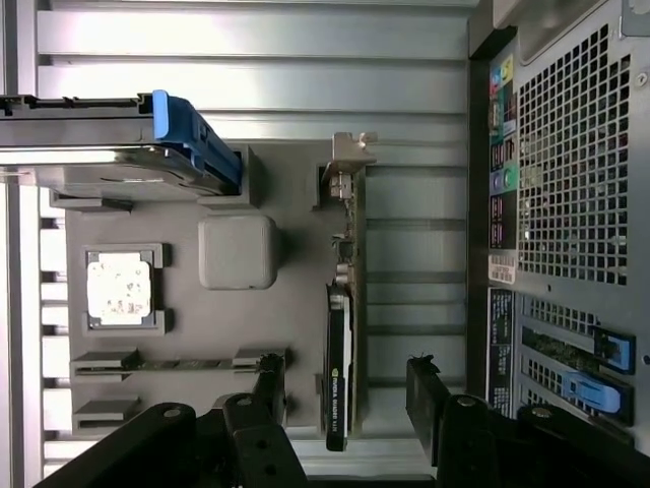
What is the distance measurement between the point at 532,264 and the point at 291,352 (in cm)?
17.2

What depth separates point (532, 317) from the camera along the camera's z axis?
26.3 centimetres

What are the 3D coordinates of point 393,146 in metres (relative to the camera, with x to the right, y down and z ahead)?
(0.052, -0.076, 0.297)

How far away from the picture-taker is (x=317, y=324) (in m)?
0.296

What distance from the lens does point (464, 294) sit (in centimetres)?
30.1

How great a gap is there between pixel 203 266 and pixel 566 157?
0.181m

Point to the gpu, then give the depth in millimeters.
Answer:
(338, 391), 221 millimeters

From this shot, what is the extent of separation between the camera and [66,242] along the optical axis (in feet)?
0.945

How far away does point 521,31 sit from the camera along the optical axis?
0.785 ft

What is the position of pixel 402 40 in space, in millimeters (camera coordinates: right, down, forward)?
(58, -155, 294)

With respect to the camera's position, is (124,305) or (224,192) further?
(124,305)

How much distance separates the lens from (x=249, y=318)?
294 mm

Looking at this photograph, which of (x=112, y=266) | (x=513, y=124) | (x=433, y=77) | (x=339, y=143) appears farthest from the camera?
(x=433, y=77)

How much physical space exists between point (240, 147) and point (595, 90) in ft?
0.624

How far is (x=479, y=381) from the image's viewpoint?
287 millimetres

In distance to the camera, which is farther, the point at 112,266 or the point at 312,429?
the point at 312,429

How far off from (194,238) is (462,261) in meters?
0.199

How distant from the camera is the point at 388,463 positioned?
0.999 feet
